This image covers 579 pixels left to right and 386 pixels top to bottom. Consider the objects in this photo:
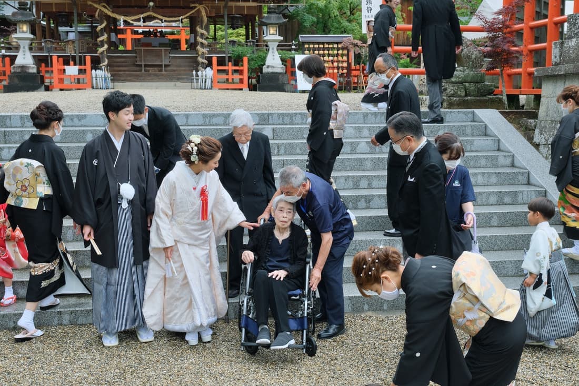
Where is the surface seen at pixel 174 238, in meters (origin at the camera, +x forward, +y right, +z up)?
(4.02, -0.84, -0.33)

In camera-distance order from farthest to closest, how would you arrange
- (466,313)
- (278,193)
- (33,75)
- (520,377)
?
(33,75) → (278,193) → (520,377) → (466,313)

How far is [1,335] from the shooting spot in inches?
164

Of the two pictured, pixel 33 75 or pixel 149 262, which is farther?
pixel 33 75

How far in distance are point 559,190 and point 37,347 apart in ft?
14.8

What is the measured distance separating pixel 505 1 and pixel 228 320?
8111mm

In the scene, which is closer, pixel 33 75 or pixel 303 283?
pixel 303 283

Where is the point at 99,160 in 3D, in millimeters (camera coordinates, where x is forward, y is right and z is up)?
(3947, -1358, 230)

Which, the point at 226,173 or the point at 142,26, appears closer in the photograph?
the point at 226,173

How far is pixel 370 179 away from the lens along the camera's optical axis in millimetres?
6168

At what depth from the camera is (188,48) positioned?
21.5m

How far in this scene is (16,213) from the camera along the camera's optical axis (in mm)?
4121

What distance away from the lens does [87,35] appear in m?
23.9

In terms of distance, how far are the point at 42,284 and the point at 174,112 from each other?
3.80 meters

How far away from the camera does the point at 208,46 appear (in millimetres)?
19750

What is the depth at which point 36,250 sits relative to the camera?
162 inches

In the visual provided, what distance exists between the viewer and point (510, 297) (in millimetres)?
2605

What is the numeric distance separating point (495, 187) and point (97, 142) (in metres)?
4.35

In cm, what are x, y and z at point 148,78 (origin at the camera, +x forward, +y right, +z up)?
(1903, -488, 396)

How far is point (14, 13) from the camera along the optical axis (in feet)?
56.7

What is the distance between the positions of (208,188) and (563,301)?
2660 mm

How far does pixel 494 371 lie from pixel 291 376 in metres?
1.37

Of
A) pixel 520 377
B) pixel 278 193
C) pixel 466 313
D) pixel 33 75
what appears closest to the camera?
pixel 466 313
